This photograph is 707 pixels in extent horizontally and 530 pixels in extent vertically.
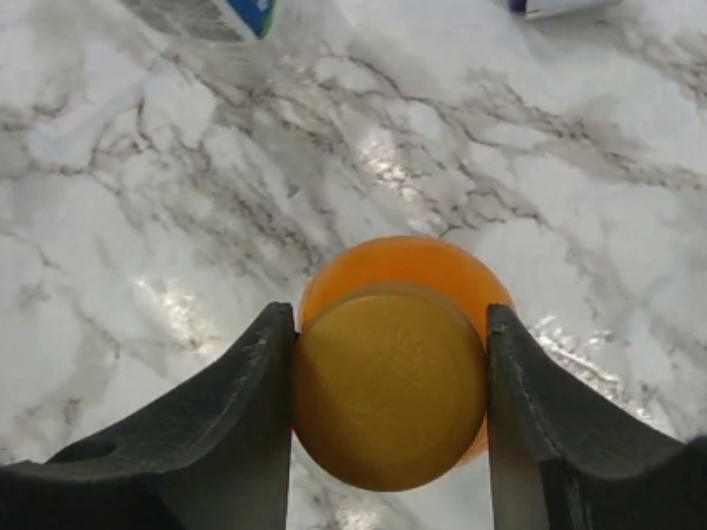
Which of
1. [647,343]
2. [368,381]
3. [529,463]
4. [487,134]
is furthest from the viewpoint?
[487,134]

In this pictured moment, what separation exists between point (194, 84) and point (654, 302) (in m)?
0.248

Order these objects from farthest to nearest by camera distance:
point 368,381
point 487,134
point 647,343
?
point 487,134 > point 647,343 > point 368,381

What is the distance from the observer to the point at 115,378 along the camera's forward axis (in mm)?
344

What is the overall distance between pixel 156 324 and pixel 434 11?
20.5cm

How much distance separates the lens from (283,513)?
0.131 meters

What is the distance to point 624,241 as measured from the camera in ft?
1.000

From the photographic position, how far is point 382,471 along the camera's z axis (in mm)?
130

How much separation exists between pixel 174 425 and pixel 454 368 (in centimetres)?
5.7

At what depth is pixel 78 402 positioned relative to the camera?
1.136 feet

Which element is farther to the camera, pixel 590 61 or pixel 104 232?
pixel 104 232

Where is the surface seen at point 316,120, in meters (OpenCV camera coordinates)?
(-0.018, -0.071, 0.336)

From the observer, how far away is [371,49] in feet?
1.095

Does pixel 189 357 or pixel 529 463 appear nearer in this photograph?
pixel 529 463

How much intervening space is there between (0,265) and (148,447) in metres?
0.318

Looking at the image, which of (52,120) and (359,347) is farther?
(52,120)

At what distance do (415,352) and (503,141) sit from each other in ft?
0.700

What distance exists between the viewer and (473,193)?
0.319 metres

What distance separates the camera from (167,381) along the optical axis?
0.339m

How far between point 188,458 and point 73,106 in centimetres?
32.2

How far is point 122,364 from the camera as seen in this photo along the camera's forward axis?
1.128 feet

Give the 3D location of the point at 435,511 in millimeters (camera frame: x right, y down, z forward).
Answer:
(38, 112, 311)

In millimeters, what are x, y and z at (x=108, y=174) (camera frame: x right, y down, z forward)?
(-122, -46, 353)
